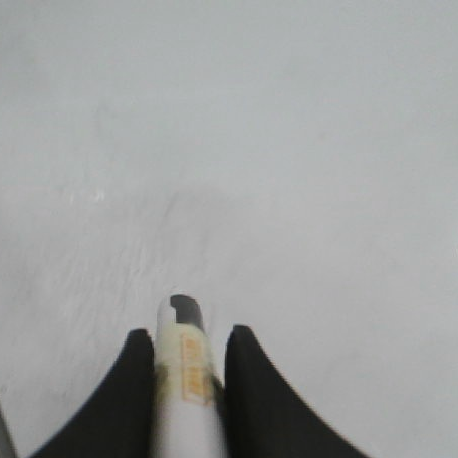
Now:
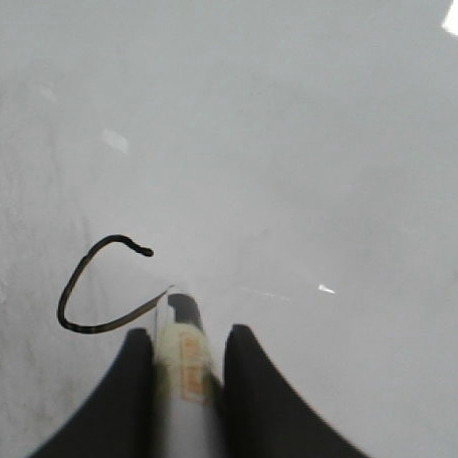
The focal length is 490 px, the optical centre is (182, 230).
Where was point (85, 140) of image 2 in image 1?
[232, 251]
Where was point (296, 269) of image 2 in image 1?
[379, 390]
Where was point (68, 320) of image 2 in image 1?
hidden
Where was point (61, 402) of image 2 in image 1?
hidden
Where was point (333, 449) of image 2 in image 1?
on the gripper
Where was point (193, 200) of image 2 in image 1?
[306, 316]
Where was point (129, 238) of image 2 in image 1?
hidden
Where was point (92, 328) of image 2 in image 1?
hidden
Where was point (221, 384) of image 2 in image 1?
on the gripper
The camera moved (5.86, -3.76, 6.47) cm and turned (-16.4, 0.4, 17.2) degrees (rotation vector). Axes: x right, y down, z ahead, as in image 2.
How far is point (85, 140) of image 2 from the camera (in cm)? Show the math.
Match in image 1: (232, 251)
Lens distortion: small
Corrected for the turn = (232, 251) rotated by (16.4, -0.4, -17.2) degrees = (213, 94)
Shift in x = 213 - 85 = 128 px
Pixels from centre = 213 - 182 = 31 px
Depth = (focal length · move right - pixels from centre · move ahead) / shift = (490 · 5.86 - 31 · 6.47) / 128 = (2871.4 - 200.57) / 128 = 2670.83 / 128 = 20.9 cm
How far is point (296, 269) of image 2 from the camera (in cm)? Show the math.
Match in image 1: (379, 390)
Lens distortion: small
Corrected for the turn = (379, 390) rotated by (16.4, -0.4, -17.2) degrees = (385, 185)
Shift in x = 385 - 296 = 89 px
Pixels from centre = 385 - 182 = 203 px
Depth = (focal length · move right - pixels from centre · move ahead) / shift = (490 · 5.86 - 203 · 6.47) / 89 = (2871.4 - 1313.41) / 89 = 1557.99 / 89 = 17.5 cm
